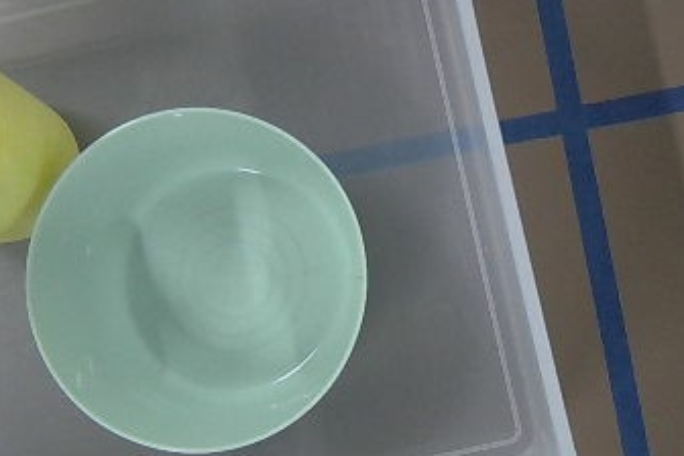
Before I pick it up, is the green bowl @ 194,275 wider than 200 mm? Yes or no?

No.

Depth reading at the green bowl @ 194,275, in millimeters? Use a full sentence.

From the look of it, the green bowl @ 194,275 is 371 mm from the camera.

